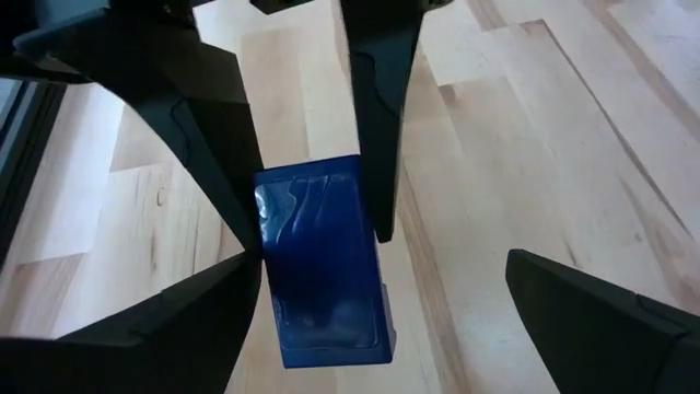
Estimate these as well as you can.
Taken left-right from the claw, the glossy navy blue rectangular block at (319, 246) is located 20 mm to the left.
